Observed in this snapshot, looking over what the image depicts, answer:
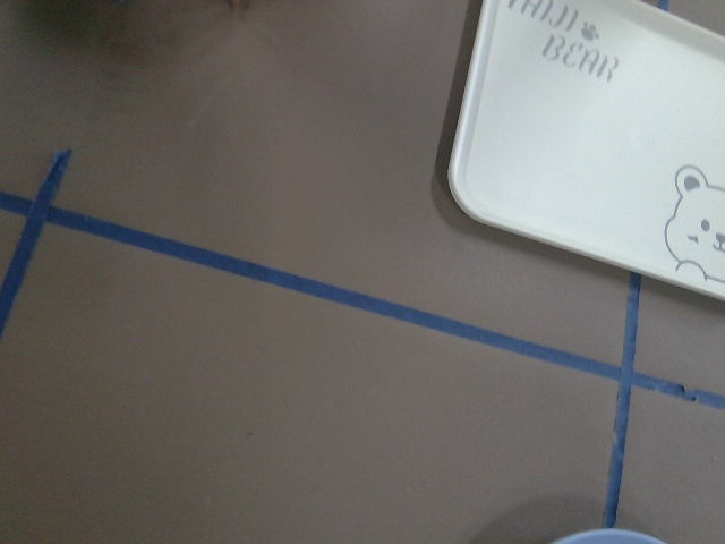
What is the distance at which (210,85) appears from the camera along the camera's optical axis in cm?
35.0

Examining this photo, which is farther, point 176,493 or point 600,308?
point 600,308

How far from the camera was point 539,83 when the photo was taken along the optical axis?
1.328 feet

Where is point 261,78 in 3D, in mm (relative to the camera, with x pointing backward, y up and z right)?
(-358, 134, -69)

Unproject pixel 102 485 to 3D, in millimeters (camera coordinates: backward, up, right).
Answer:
(-293, -117, -145)

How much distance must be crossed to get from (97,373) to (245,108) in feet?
0.62

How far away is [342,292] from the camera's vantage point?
1.126ft

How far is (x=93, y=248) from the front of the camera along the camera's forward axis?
31.5 cm

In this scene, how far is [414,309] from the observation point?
0.35 metres

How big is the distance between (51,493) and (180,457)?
2.71 inches

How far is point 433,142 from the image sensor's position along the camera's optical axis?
1.242ft

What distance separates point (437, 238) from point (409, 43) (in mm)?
149

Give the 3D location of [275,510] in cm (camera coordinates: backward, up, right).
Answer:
(-31.1, -13.9, -5.1)

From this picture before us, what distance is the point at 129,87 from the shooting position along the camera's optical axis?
33.8 centimetres

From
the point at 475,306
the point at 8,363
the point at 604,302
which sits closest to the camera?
the point at 8,363

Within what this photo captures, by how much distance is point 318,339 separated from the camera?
33.5 centimetres

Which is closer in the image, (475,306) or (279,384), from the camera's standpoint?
(279,384)

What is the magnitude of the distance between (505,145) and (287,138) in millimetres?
159

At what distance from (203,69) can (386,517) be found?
31.2 cm

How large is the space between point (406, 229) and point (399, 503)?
0.581 feet

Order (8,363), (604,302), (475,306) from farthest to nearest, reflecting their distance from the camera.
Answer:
(604,302) > (475,306) > (8,363)

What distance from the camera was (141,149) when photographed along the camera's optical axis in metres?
0.33

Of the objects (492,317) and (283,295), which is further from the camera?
(492,317)
